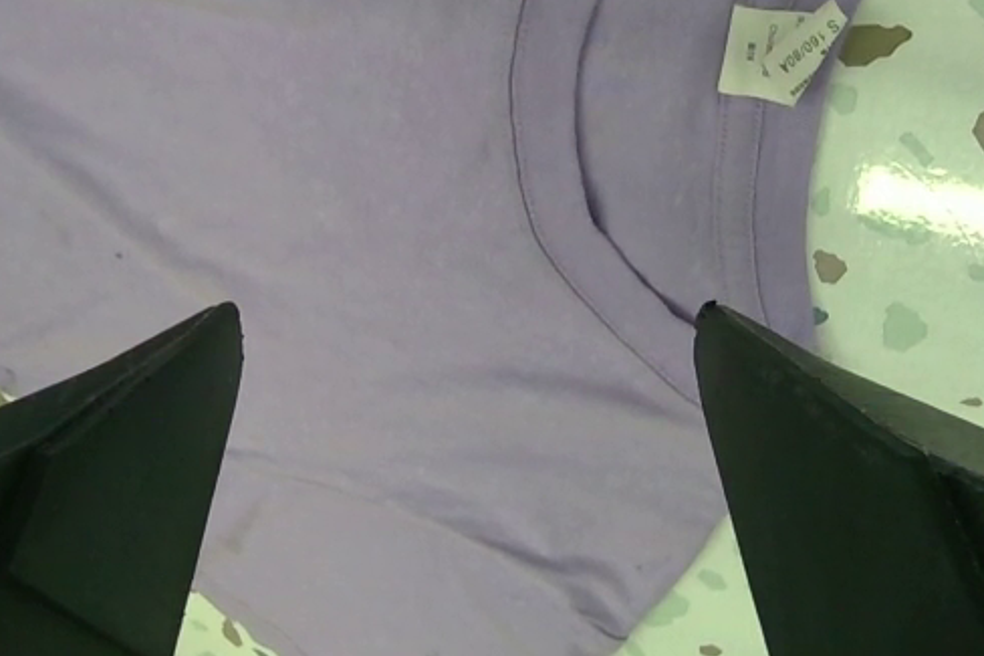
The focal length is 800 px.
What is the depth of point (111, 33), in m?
0.294
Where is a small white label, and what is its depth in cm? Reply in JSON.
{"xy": [777, 47], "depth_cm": 21.2}
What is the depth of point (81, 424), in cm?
8.8
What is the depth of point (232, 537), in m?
0.393
